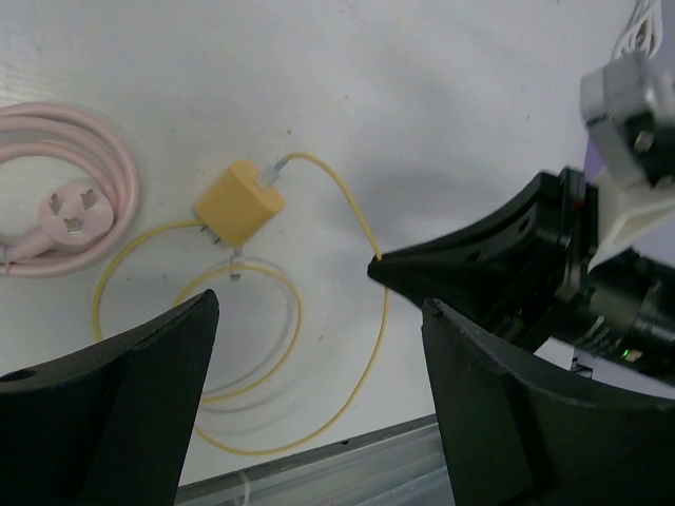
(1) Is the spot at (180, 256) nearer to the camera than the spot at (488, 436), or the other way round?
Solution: The spot at (488, 436)
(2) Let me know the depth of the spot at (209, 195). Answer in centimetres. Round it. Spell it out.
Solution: Twenty-seven centimetres
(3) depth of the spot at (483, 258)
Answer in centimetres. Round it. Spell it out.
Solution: Twenty-one centimetres
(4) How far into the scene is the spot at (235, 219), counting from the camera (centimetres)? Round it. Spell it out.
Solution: Twenty-seven centimetres
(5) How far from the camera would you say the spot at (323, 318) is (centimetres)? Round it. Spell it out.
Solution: Thirty-seven centimetres
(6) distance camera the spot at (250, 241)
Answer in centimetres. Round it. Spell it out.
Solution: Thirty-two centimetres
